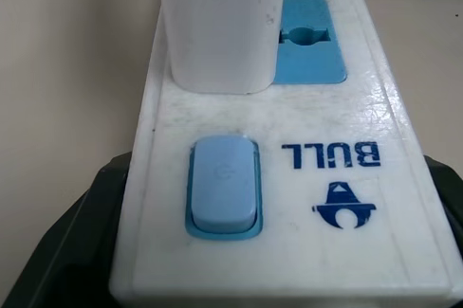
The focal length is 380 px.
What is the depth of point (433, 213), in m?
0.063
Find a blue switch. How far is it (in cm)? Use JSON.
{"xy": [224, 189], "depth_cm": 6.4}
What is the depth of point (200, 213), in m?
0.061
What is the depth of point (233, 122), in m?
0.076
